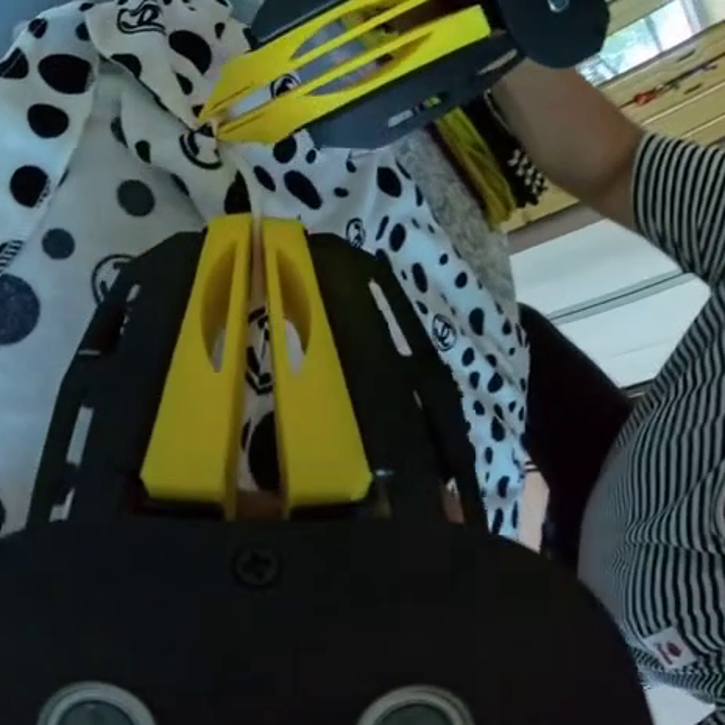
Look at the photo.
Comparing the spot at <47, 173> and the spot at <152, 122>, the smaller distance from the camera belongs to the spot at <47, 173>.
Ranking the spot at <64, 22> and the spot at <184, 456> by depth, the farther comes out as the spot at <64, 22>.
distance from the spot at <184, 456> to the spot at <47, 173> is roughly 16.6 cm
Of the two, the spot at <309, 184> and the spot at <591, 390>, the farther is the spot at <591, 390>.
